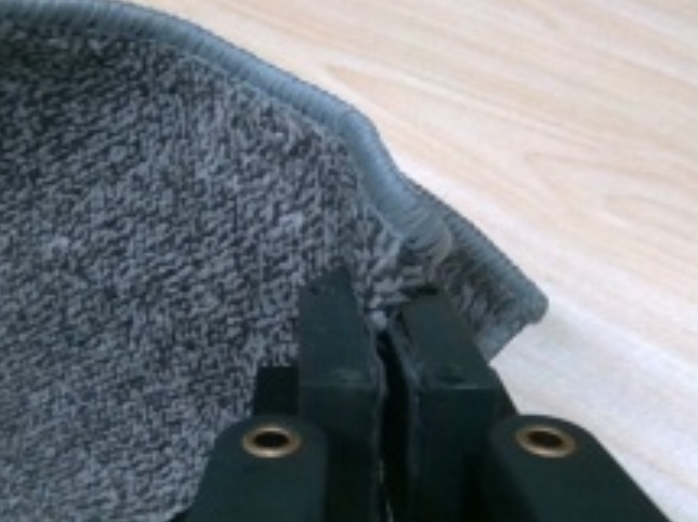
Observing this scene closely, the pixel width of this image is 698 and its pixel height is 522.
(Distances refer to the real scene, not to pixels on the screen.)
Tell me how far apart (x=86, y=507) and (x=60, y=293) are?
44 mm

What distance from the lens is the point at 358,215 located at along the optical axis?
0.096m

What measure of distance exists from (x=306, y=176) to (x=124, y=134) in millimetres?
34

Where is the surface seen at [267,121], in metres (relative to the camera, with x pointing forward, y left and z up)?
(0.099, 0.011, 0.019)

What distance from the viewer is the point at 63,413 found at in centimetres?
14.2

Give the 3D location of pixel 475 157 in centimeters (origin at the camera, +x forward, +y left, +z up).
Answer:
(21.4, -3.7, 3.1)

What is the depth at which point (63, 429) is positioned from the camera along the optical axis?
0.467 feet

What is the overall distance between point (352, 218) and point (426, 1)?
0.179 metres

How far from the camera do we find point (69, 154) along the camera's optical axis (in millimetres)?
117

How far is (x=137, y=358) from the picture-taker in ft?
0.423

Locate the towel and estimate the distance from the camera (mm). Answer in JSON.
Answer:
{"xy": [73, 267], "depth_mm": 129}

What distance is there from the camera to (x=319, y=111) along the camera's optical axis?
9.7 centimetres

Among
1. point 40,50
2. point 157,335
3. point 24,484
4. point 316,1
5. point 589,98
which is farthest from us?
point 316,1

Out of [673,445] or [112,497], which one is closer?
[112,497]

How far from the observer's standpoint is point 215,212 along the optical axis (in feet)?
0.358

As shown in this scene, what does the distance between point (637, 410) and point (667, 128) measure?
0.292ft

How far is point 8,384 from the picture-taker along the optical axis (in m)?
0.148

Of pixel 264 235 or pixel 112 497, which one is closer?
pixel 264 235
